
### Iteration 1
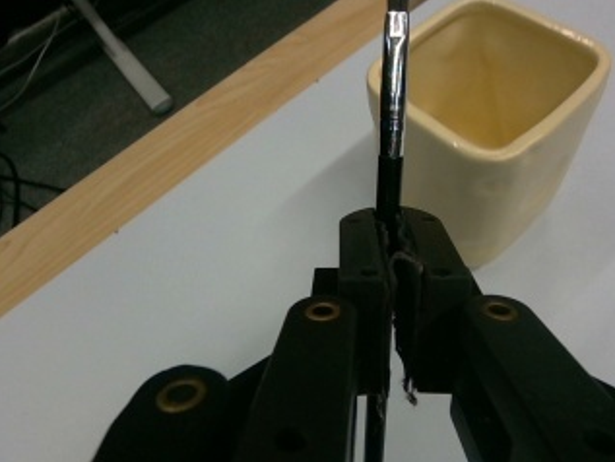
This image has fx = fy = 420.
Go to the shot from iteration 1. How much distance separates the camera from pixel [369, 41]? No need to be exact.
approx. 39 cm


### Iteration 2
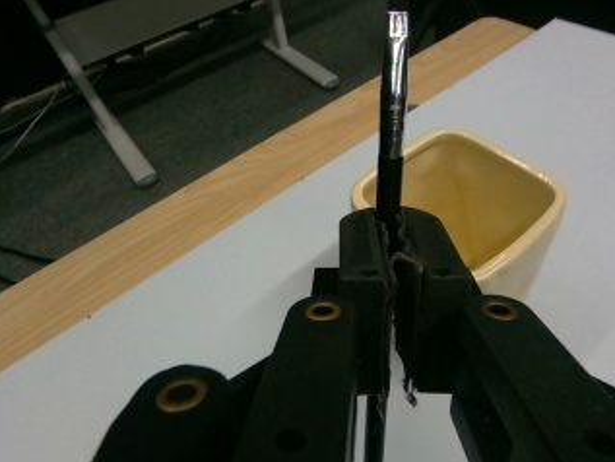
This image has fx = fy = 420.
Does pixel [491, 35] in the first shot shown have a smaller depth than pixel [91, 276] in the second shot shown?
yes

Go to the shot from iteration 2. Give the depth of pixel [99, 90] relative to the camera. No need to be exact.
approx. 181 cm

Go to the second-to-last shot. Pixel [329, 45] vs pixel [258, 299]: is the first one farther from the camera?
yes

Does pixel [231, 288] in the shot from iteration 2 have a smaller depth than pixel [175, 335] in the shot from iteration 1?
no

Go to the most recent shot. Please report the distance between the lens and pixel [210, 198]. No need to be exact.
approx. 42 cm

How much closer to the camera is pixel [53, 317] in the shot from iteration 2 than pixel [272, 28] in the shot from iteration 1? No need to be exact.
109 cm

